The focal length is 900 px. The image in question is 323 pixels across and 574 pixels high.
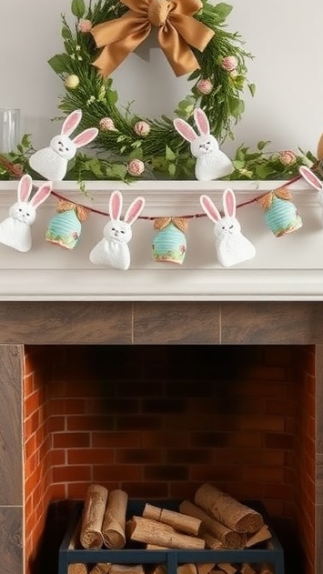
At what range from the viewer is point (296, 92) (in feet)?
9.56

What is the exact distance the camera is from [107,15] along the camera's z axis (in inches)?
110

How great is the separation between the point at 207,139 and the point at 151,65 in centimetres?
45

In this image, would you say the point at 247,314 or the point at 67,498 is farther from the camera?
the point at 67,498

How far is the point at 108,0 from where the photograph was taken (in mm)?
2791

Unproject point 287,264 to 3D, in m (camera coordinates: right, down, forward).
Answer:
(0.38, -0.07, 2.68)

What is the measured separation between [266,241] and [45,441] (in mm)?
1155

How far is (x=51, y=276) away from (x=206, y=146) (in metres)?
0.60

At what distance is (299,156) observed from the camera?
2735 mm

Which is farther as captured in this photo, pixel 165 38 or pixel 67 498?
pixel 67 498

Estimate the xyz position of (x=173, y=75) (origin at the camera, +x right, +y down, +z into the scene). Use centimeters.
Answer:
(4, -69, 291)

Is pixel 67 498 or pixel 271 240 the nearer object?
pixel 271 240

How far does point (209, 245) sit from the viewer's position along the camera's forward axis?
2.66m

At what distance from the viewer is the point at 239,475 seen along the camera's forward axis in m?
3.35

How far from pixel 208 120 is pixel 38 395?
3.61 ft

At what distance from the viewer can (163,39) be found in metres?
2.75

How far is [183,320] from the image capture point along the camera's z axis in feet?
8.98

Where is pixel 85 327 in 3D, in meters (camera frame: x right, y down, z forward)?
(-0.23, 0.12, 2.74)

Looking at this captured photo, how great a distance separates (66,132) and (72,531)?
1339 millimetres

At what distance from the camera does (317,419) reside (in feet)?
9.08

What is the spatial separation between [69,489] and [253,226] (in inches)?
52.5
